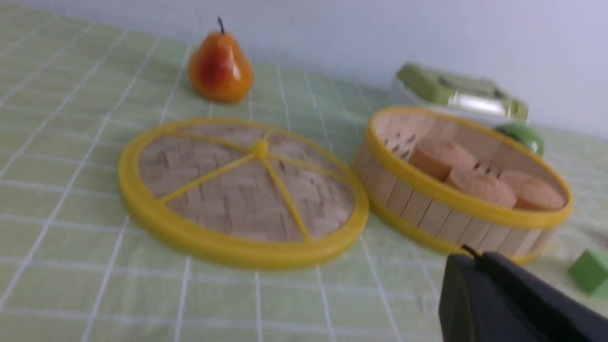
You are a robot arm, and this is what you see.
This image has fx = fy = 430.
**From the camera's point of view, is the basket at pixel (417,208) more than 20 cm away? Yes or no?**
Yes

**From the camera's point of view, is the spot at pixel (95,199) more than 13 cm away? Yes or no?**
Yes

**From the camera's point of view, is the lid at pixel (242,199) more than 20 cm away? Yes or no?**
Yes

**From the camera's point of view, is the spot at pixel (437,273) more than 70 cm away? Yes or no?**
No

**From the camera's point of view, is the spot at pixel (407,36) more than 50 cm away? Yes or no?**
Yes

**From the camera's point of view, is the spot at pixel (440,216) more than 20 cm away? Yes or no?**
Yes

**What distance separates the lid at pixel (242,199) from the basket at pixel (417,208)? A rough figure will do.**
16 cm

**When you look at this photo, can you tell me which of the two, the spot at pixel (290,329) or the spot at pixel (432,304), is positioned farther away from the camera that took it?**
The spot at pixel (432,304)

